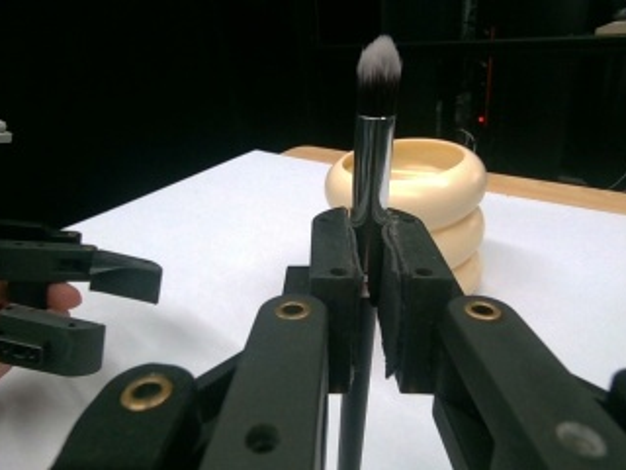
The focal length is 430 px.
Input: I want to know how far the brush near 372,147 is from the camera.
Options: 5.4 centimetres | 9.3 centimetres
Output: 9.3 centimetres
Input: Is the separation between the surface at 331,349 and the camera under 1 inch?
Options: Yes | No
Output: No
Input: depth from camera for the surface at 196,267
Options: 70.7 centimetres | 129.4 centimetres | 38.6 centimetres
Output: 38.6 centimetres
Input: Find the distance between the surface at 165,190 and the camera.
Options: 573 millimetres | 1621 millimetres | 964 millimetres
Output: 573 millimetres
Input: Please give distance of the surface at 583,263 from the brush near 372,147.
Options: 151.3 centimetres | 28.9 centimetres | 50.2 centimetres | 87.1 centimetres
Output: 28.9 centimetres
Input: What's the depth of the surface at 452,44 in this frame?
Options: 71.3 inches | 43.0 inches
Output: 43.0 inches
